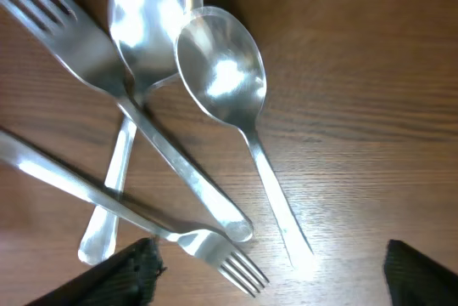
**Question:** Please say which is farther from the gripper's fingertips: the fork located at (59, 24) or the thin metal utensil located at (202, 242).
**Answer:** fork

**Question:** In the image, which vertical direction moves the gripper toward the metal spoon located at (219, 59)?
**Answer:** up

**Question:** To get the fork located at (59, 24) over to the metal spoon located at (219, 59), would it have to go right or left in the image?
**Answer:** right

